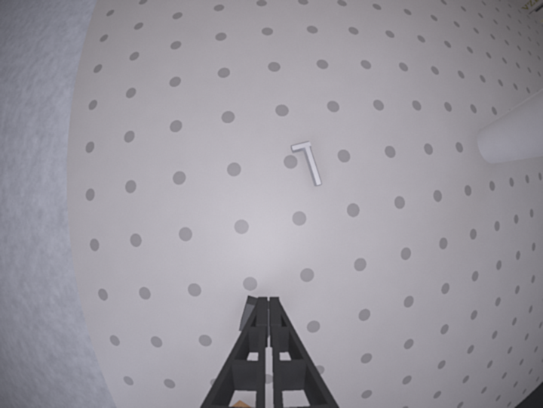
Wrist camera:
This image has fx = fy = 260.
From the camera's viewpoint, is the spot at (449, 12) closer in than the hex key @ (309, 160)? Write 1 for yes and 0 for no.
0
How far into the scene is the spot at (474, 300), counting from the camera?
8 inches
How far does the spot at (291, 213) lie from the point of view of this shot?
8 inches
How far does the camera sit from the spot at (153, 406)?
8 inches
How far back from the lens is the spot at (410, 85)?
9 inches
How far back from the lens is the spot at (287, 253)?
8 inches
